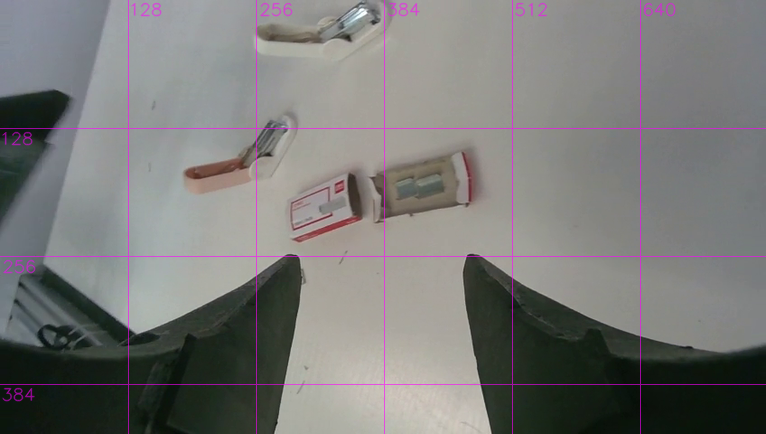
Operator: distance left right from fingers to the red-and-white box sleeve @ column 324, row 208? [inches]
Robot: Left by 1.9 inches
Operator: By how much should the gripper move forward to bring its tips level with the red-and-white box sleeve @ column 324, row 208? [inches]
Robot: Approx. 4.8 inches
